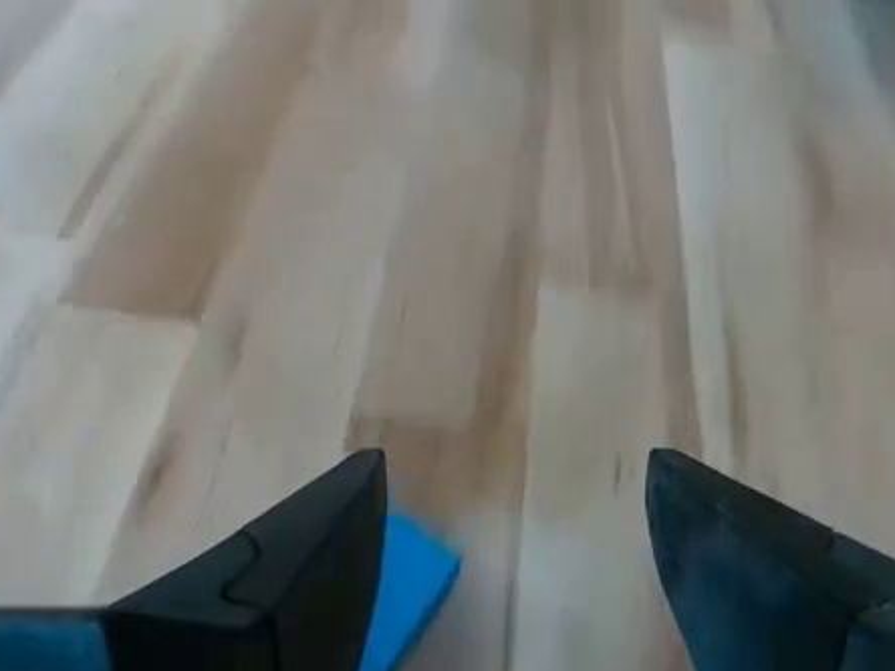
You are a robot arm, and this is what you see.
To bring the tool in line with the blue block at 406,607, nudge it left.
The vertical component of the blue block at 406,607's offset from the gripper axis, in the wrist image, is 1.3 inches down.
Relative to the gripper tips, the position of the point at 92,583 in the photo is lower.
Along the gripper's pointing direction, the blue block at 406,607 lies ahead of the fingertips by 0.3 inches.
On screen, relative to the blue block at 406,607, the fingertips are higher.
